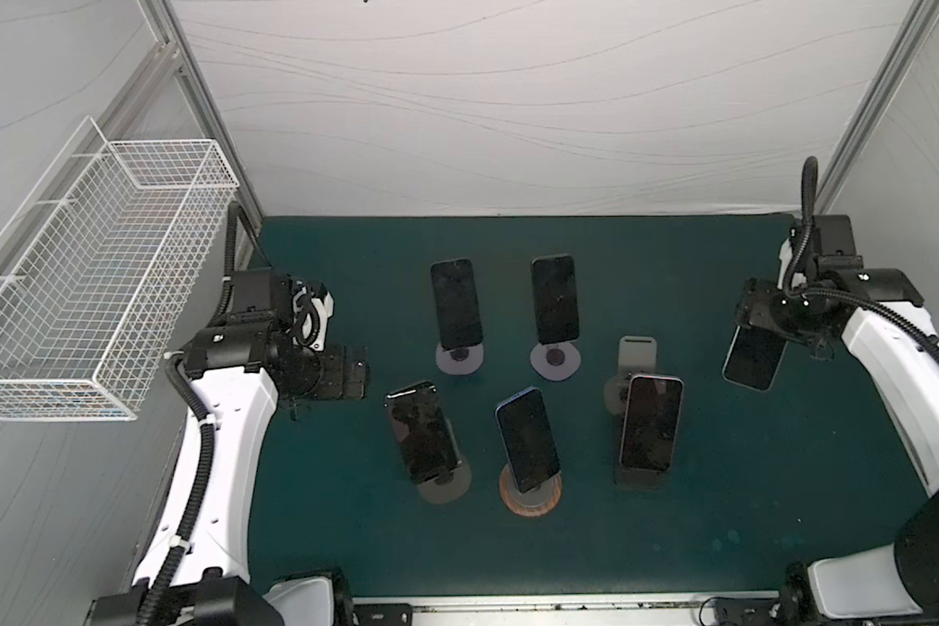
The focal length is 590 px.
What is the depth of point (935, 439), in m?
0.476
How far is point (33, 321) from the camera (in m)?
0.652
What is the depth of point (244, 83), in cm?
102.3
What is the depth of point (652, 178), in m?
1.226
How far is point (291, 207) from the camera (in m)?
1.248
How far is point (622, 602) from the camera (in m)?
0.791
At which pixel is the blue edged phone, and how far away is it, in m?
(524, 426), 0.791 m
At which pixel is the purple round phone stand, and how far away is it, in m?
(555, 362), 1.023 m
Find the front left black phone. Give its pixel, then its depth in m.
(435, 447), 0.850 m
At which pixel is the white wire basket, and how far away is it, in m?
(82, 302), 0.704 m
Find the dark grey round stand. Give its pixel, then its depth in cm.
(450, 487), 87.9 cm
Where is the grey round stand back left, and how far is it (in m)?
(467, 361), 1.025 m
